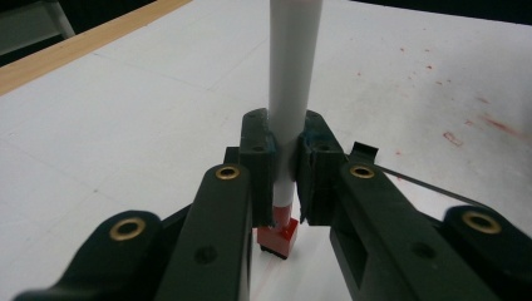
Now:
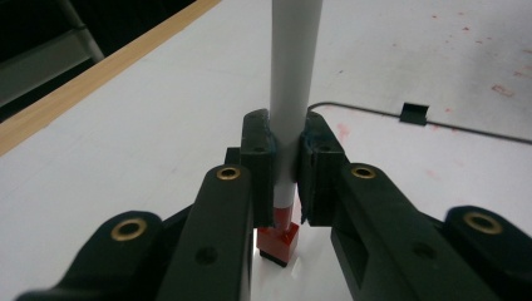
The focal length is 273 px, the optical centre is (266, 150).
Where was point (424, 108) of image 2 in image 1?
[374, 150]
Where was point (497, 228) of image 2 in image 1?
on the gripper
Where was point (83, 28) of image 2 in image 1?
[54, 1]
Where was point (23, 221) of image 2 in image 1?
out of view
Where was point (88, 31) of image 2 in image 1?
[59, 6]
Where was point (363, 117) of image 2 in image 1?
hidden
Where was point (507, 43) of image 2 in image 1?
[464, 88]
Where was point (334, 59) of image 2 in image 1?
hidden
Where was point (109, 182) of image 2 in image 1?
[16, 197]
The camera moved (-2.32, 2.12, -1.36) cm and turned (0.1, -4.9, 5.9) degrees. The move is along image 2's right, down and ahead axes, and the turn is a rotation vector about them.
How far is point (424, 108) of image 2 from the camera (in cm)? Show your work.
Match in image 1: (374, 150)
Lens distortion: small
Corrected for the turn = (374, 150) rotated by (-0.1, 4.9, -5.9) degrees = (401, 138)
Parallax in y = 138 - 108 = 30 px
Pixels from centre = 138 - 150 = -12 px
Depth = (focal length * move down - pixels from centre * move ahead) / parallax = (273 * 2.12 - (-12) * (-1.36)) / 30 = (578.76 - 16.32) / 30 = 562.44 / 30 = 18.7 cm
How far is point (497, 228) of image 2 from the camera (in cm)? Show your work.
Match in image 1: it moves with the camera, so can't triangulate
Depth by eye ≈ 5.7 cm
